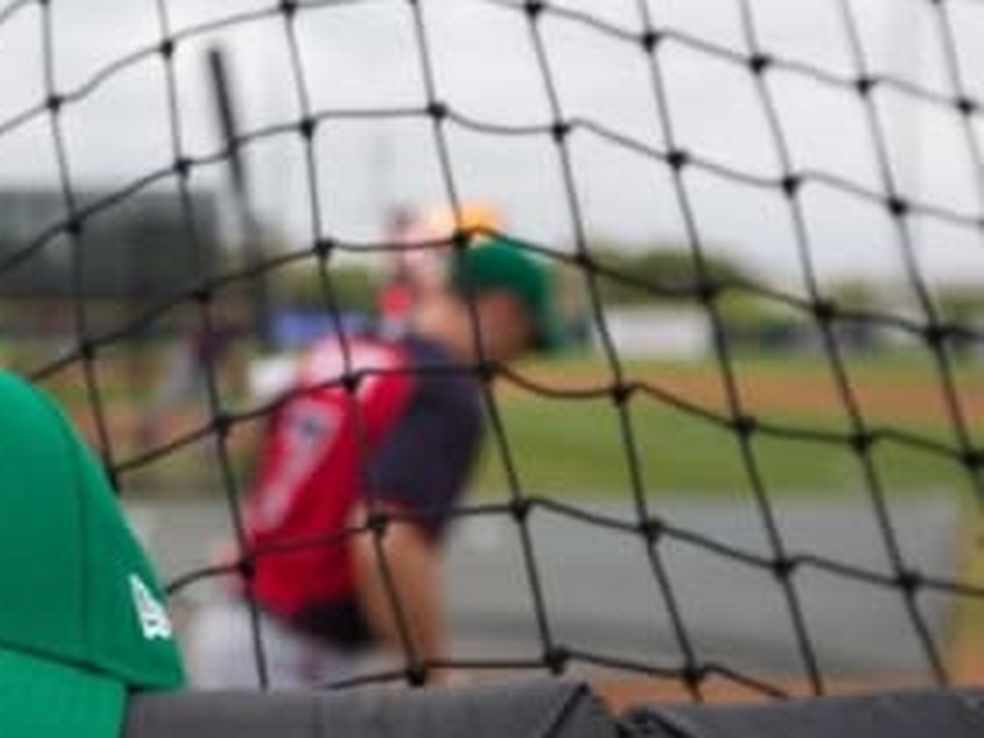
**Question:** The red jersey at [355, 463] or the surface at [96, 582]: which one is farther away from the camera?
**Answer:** The red jersey at [355, 463] is further away.

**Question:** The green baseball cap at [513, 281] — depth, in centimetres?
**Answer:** The green baseball cap at [513, 281] sits about 487.4cm away.

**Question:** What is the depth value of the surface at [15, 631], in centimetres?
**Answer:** It's roughly 255.5cm from the lens.

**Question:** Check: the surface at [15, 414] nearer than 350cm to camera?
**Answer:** yep

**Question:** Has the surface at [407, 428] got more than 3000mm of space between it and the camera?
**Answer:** yep

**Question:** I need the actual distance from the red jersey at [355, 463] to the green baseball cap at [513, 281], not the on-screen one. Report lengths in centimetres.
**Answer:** Estimated: 44.5cm.

